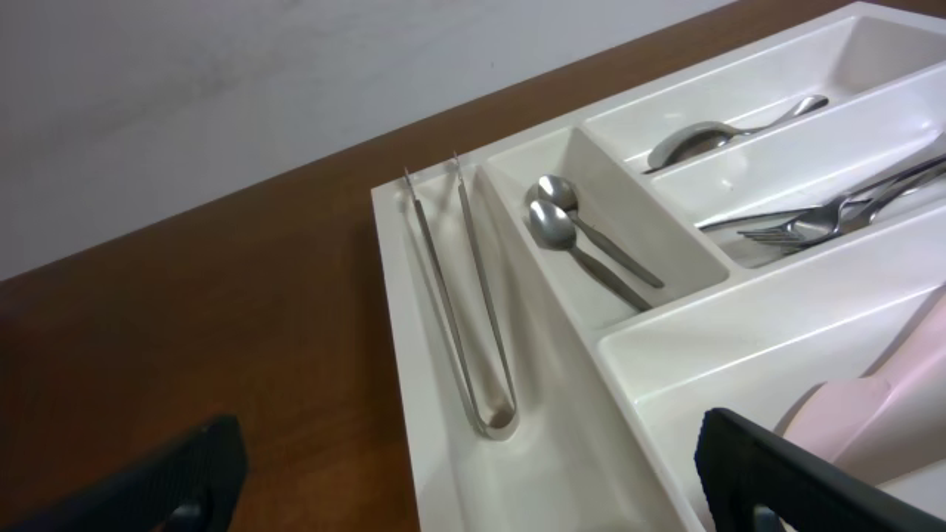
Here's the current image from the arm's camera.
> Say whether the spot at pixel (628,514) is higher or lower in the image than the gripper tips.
lower
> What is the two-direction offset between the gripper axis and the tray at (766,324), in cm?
right 15.0 / down 6.2
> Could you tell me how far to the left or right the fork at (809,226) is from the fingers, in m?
right 0.211
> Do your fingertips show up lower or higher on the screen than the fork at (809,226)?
lower
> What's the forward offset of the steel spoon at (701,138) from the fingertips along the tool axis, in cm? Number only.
32.0
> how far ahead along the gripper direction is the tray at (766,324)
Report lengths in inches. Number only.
5.4
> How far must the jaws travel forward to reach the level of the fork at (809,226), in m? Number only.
0.210
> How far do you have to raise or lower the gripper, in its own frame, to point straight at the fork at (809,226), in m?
down 0.037
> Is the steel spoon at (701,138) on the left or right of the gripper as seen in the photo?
right
